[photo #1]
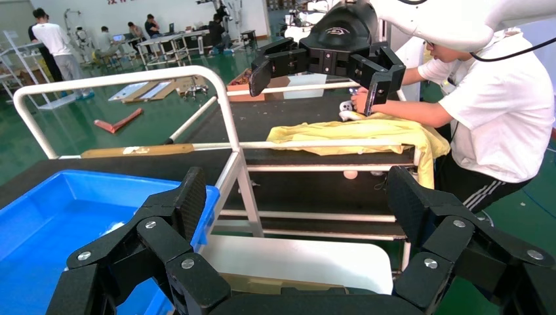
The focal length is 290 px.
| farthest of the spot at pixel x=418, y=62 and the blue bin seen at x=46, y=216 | the spot at pixel x=418, y=62 |
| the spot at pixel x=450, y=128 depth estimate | 128.6 centimeters |
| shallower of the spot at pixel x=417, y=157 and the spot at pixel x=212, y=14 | the spot at pixel x=417, y=157 |
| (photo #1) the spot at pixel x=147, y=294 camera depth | 43.2 centimeters |
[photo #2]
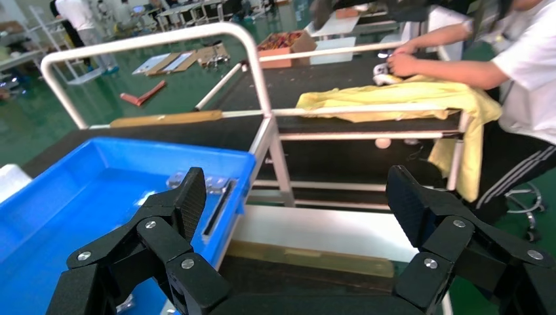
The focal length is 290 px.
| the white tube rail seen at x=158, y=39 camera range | 68.7 centimeters |
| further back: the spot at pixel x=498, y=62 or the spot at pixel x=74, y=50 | the spot at pixel x=498, y=62 |
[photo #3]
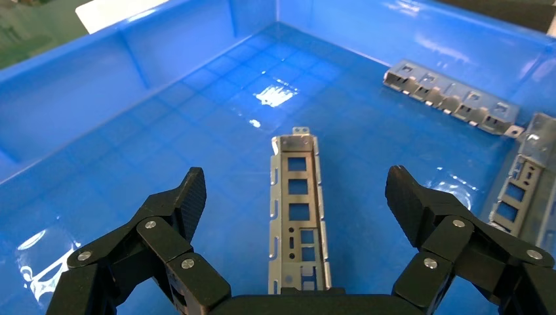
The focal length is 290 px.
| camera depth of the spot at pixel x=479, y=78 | 25.8 centimeters |
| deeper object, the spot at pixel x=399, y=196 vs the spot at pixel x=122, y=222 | the spot at pixel x=122, y=222 |
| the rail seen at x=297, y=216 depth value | 20.2 centimeters |
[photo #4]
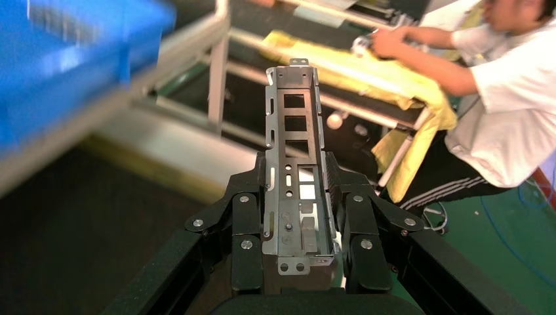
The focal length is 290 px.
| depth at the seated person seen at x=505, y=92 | 89.8 centimeters |
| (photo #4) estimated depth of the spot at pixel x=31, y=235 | 38.6 centimeters |
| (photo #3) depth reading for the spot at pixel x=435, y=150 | 23.9 centimeters |
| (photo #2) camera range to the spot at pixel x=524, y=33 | 91.9 centimeters |
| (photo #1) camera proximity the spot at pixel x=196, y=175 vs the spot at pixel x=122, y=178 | the spot at pixel x=196, y=175 |
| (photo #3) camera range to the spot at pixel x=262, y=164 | 23.2 centimeters |
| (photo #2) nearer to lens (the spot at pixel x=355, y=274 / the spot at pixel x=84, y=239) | the spot at pixel x=84, y=239 |
